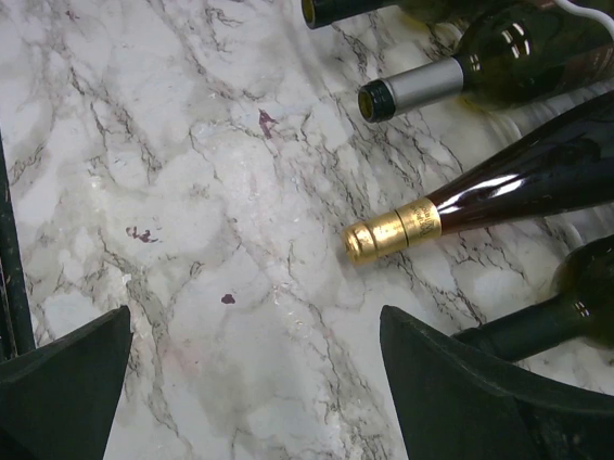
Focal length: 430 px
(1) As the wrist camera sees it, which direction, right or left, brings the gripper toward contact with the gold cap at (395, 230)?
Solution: right
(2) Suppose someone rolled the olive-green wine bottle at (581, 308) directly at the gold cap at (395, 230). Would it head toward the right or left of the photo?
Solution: left
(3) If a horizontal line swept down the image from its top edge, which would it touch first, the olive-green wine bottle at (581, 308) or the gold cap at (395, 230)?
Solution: the gold cap
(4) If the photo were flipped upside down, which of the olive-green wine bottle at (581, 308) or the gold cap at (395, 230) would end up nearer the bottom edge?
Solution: the gold cap
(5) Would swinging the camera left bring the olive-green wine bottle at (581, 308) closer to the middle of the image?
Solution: no
